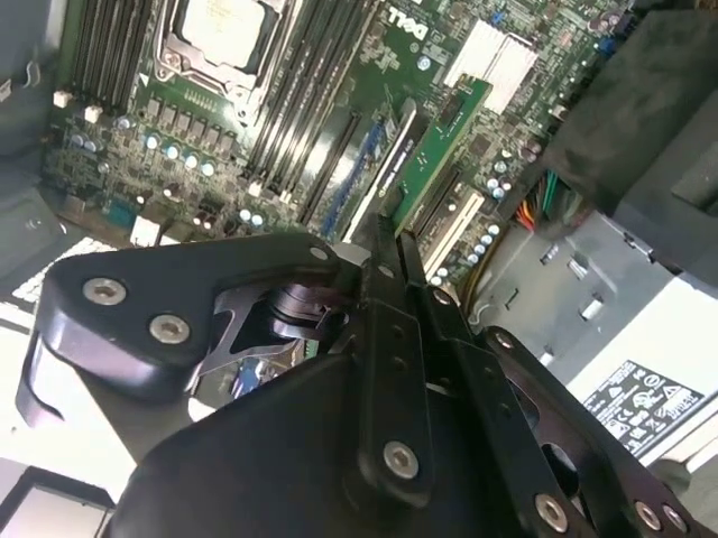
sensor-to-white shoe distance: no white shoe visible
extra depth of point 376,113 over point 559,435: 7.8 inches
